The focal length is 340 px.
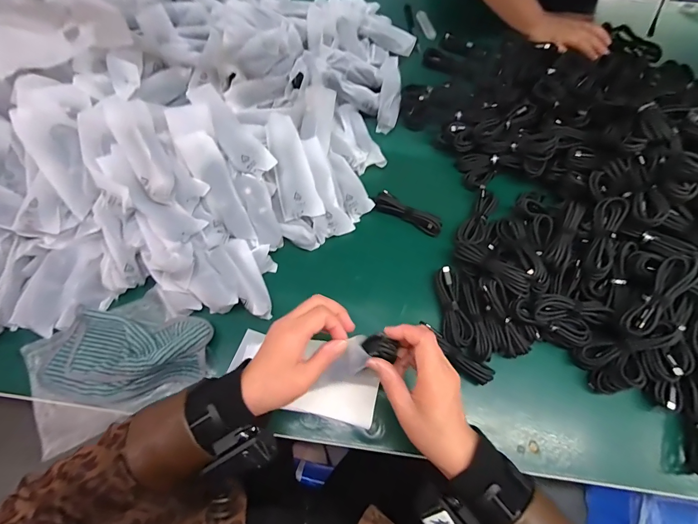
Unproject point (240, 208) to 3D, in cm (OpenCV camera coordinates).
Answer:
(-15.3, -7.5, 47.8)

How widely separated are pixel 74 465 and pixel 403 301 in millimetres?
413

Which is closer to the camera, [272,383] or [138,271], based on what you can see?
[272,383]

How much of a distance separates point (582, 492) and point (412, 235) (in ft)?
3.545

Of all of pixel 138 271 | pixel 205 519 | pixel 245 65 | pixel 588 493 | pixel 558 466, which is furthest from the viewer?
pixel 588 493

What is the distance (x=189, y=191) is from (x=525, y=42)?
0.700 metres

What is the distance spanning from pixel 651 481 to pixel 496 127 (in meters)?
0.517

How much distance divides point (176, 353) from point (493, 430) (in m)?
0.403

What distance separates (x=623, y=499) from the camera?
2.843 ft

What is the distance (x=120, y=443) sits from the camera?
0.979 ft

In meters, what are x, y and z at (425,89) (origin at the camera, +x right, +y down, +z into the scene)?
(0.143, -0.320, 0.630)

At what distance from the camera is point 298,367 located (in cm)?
31.0

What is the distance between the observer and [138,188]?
0.433 metres

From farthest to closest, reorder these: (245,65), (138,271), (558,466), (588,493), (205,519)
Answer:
(588,493)
(245,65)
(138,271)
(558,466)
(205,519)

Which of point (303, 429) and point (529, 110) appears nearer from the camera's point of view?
point (303, 429)

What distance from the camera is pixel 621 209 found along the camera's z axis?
0.440 m

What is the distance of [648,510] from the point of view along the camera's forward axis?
0.798 m

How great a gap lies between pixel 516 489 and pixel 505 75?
664 mm

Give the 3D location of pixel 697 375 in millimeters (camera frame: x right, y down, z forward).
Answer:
(430, 139, 418)

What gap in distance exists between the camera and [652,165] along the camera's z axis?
17.02 inches

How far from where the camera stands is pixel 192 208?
465 mm

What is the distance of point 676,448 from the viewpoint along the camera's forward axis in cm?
41.0

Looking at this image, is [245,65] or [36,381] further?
[245,65]
